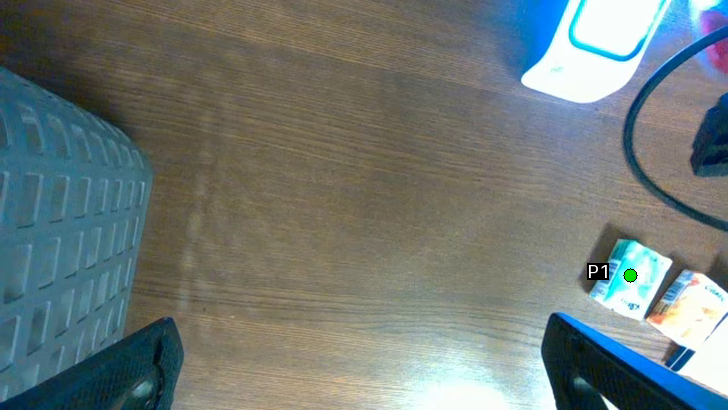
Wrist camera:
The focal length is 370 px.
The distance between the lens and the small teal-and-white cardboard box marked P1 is 39.8 cm.
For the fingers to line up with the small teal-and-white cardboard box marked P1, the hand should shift 28.7 cm to the right.
